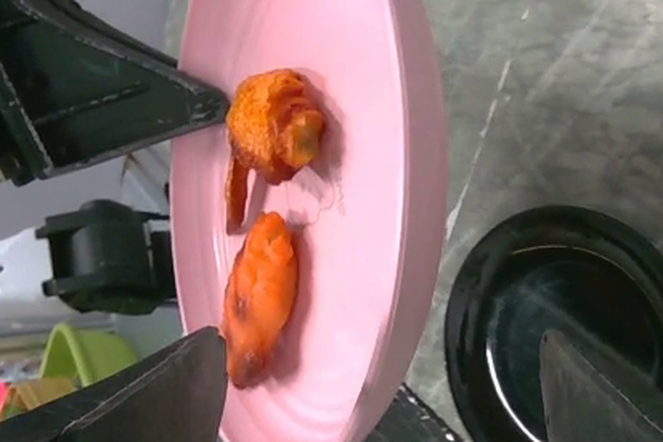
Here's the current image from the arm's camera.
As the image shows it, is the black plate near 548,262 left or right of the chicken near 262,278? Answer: right
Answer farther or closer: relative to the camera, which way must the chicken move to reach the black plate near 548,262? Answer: farther
